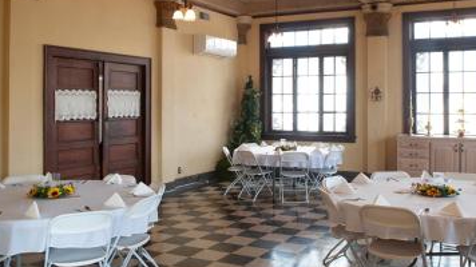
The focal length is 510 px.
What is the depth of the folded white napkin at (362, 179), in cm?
518.8
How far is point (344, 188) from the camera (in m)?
4.570
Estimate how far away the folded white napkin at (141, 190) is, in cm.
455.3
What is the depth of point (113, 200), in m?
4.051
